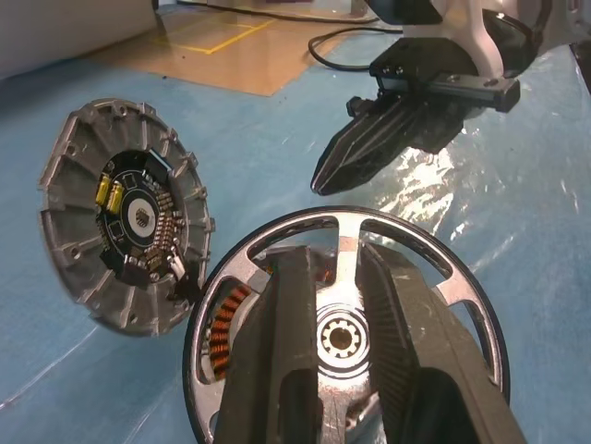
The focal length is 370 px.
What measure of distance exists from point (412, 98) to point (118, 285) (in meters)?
0.167

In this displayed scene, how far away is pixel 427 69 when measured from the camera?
0.183 meters

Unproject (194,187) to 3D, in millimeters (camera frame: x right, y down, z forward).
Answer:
(-48, -17, 171)

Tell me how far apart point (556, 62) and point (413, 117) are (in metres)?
0.417

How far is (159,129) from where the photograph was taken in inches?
6.04

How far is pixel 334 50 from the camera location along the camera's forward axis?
50.2cm

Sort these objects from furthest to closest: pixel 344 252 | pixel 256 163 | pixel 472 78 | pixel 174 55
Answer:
pixel 174 55 > pixel 256 163 > pixel 472 78 > pixel 344 252

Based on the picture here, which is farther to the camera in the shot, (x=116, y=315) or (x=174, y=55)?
(x=174, y=55)

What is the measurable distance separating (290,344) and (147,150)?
113mm

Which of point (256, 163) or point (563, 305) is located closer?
point (563, 305)

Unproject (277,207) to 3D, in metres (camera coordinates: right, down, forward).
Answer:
(-0.014, -0.012, 0.265)

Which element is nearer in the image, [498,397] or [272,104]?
[498,397]

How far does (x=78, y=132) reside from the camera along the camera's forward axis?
0.376 feet

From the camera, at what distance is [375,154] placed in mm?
190

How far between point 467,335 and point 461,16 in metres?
0.179

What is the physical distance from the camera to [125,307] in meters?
0.120

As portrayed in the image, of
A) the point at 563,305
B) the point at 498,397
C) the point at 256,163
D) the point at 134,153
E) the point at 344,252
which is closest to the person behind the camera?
the point at 498,397

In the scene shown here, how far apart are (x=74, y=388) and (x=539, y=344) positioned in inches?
8.98

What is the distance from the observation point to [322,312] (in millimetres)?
97

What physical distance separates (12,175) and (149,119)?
0.742 feet

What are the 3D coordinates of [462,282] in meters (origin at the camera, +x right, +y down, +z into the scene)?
(0.052, 0.018, 0.114)

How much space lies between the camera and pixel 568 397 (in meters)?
0.164

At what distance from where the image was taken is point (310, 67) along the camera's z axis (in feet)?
1.524
